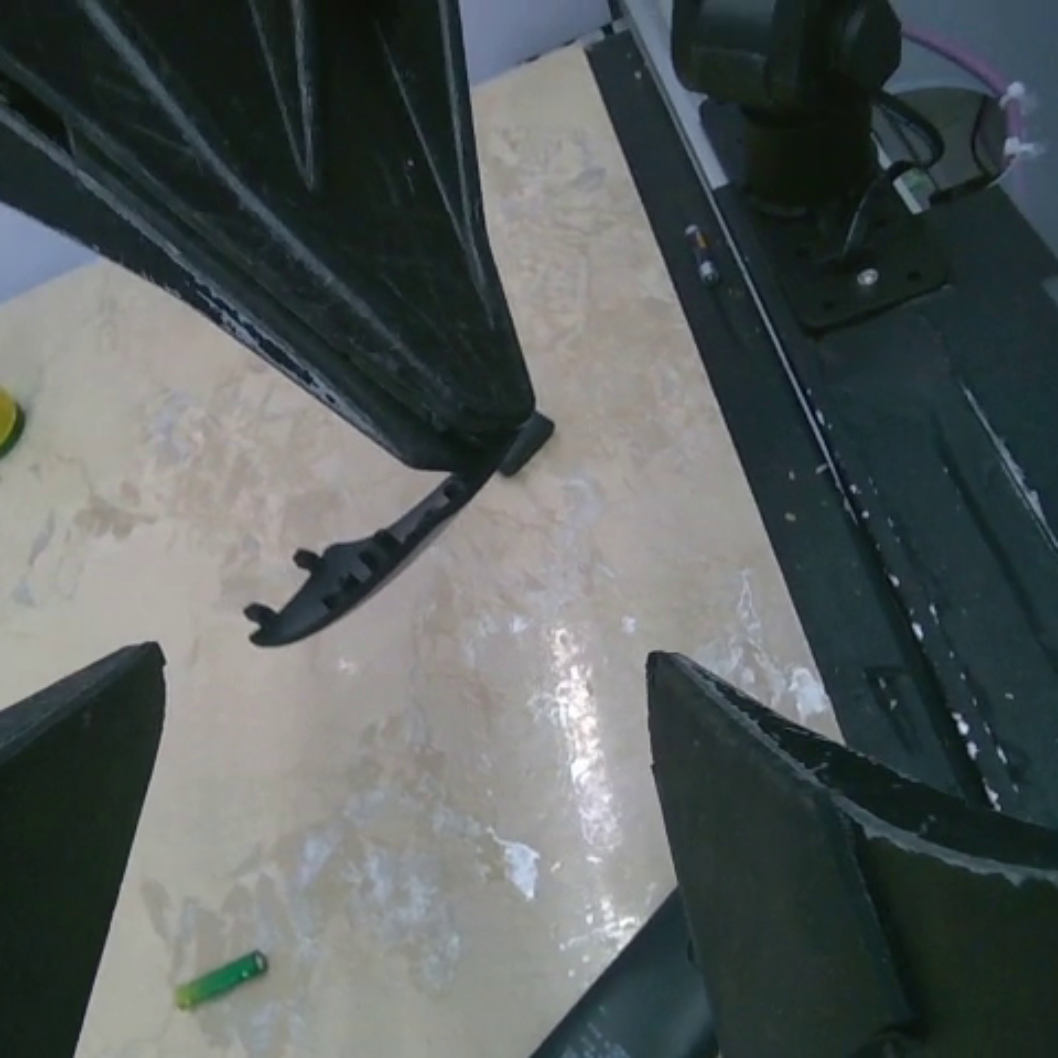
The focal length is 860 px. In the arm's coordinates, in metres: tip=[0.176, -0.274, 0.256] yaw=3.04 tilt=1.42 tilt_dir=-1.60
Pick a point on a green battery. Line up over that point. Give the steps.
Green battery: pixel (232, 975)
Going straight down, the gripper lands at: (402, 677)
Offset right in the picture ~ -0.198 m
Offset up in the picture ~ -0.022 m
Picture right, in the arm's axes = (cos(yaw), sin(yaw)) = (cos(3.04), sin(3.04)) = (-0.995, 0.101)
Picture up, in the arm's axes = (-sin(yaw), cos(yaw)) = (-0.101, -0.995)
Move = offset right * picture right + offset up * picture up = -0.198 * (-0.995, 0.101) + (-0.022) * (-0.101, -0.995) = (0.199, 0.002) m
Target = tip + move = (0.176, -0.274) + (0.199, 0.002) = (0.375, -0.272) m
Length of the move = sqrt(0.199**2 + 0.002**2) = 0.199 m
Lined up already (within 0.02 m)? 0.199 >= 0.02, so no
